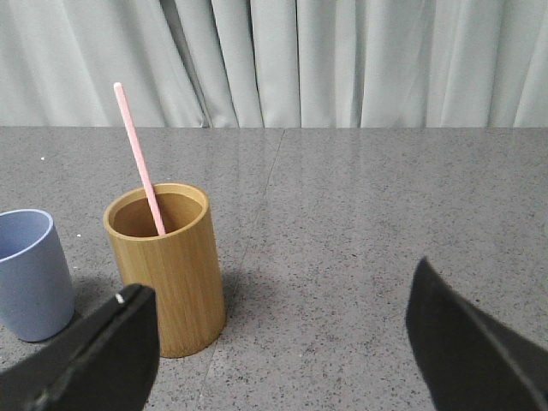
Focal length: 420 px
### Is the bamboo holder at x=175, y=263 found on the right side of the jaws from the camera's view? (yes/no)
No

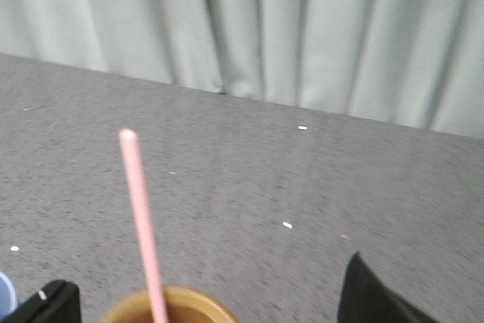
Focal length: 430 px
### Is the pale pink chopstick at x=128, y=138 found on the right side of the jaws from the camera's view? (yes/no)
No

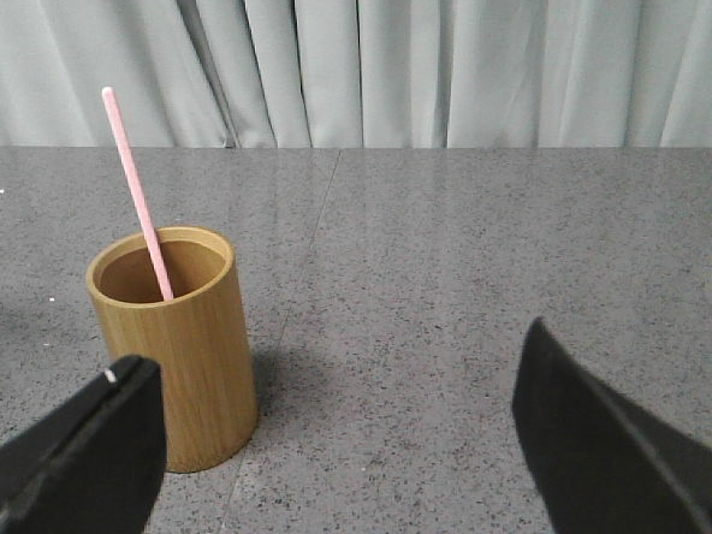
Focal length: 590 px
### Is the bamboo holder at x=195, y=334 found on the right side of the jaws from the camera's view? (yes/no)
No

